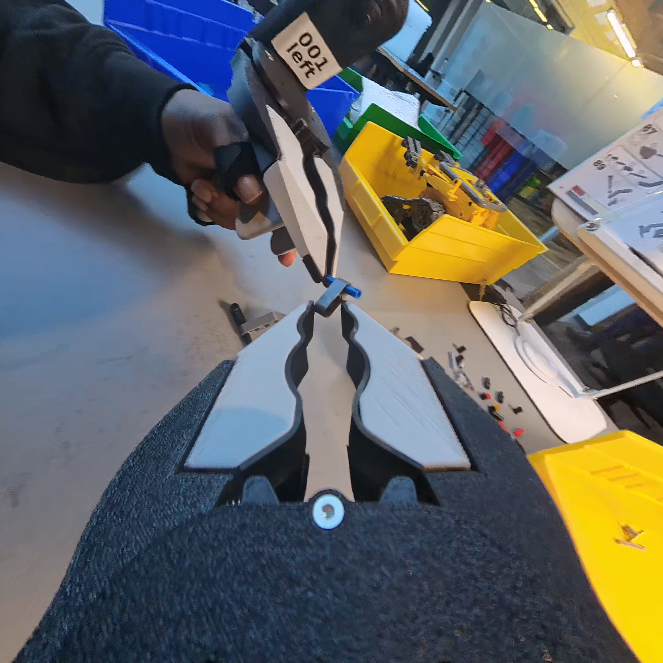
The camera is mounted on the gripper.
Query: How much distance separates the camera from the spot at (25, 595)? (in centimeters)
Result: Approx. 10.6 centimeters.
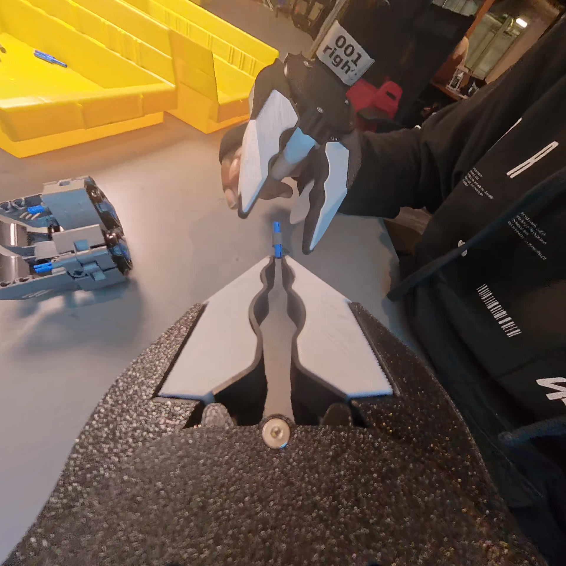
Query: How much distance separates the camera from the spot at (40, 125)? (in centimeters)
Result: Approx. 20.6 centimeters.
